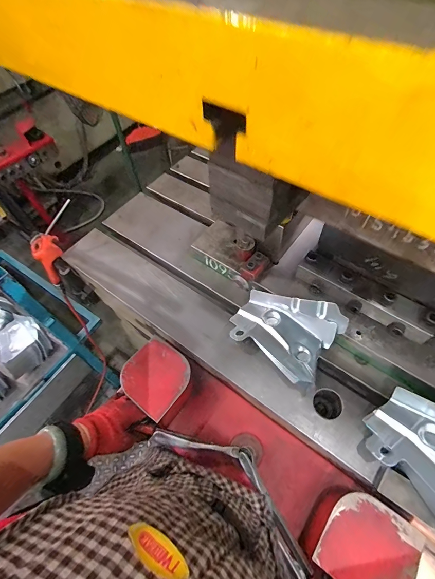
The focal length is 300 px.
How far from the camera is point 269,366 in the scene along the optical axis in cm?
56.1

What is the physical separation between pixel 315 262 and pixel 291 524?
451 millimetres

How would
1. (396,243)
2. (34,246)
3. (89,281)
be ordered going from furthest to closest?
(89,281), (34,246), (396,243)

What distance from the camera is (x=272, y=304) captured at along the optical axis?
1.967 feet

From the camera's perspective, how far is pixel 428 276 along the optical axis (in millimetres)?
482

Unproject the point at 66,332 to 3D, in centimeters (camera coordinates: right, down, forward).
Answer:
(-48.6, 13.8, 94.8)

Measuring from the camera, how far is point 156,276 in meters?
0.68

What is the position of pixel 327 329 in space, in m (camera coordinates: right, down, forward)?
(0.204, 0.074, 0.547)

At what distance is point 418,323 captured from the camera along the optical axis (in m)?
0.51

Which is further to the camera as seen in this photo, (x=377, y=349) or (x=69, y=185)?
(x=69, y=185)

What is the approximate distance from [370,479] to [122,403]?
423 mm

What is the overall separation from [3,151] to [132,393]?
1298 mm

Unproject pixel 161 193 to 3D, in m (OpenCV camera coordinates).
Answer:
(-0.154, -0.264, 0.814)

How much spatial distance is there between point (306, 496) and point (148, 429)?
0.29 metres

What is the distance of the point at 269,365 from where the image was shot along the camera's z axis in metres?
0.56

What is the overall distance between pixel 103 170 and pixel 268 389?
7.030ft

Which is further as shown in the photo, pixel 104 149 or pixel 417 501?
pixel 104 149

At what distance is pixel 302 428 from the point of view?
52.1 centimetres

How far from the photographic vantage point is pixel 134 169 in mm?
2268

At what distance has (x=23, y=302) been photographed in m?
0.72

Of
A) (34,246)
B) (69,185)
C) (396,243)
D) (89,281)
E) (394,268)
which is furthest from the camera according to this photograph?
(69,185)

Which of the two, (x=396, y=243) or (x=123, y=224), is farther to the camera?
(x=123, y=224)

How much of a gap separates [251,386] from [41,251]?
55.2cm
